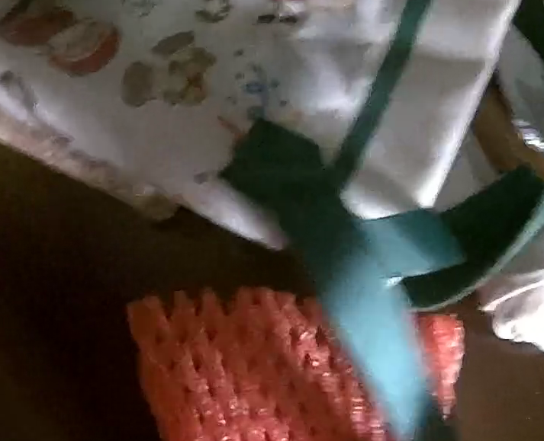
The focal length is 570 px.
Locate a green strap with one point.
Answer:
[378,323]

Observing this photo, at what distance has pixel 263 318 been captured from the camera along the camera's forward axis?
0.434 ft

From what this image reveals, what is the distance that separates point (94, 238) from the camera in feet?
0.54

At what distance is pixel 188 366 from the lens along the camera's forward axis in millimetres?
127

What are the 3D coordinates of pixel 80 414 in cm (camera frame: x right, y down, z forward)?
(-5.6, 5.5, 15.1)

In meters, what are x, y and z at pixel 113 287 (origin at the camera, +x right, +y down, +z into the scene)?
(-0.047, 0.019, 0.162)

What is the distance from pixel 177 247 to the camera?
16.7cm

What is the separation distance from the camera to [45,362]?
153mm

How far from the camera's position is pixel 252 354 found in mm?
129

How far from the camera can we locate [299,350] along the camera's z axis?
131mm

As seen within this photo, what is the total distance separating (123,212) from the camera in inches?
6.60
